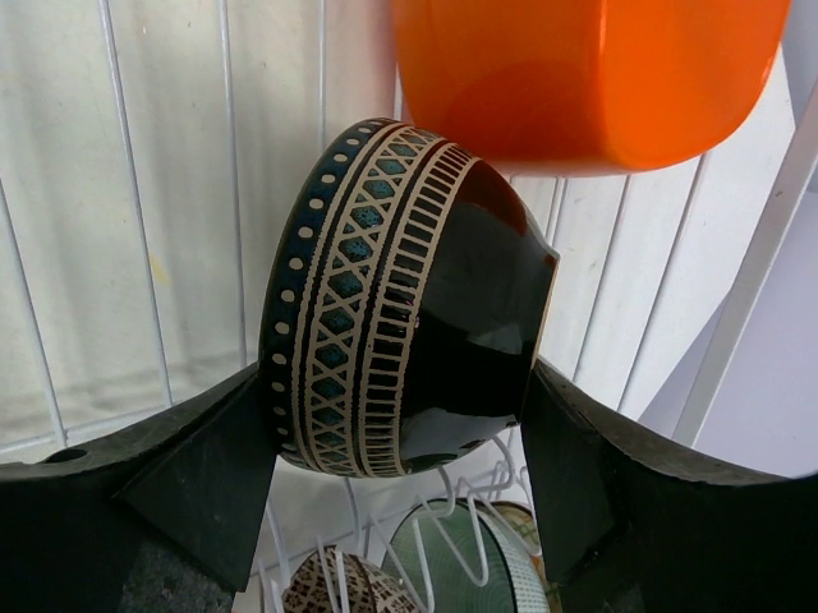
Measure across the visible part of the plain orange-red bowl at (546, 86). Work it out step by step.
Physical size ≈ 11.8 cm
Edge pixels: (403, 87), (762, 87)
Size in the image = 762 − 403 = 359 px
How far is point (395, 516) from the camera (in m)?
0.33
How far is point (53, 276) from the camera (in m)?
0.16
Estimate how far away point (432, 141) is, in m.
0.13
